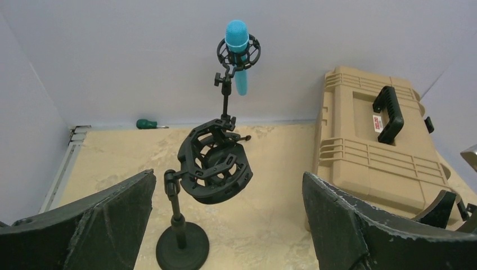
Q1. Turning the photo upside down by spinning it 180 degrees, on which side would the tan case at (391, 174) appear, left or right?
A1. left

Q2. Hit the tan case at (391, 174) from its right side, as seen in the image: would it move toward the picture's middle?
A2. yes

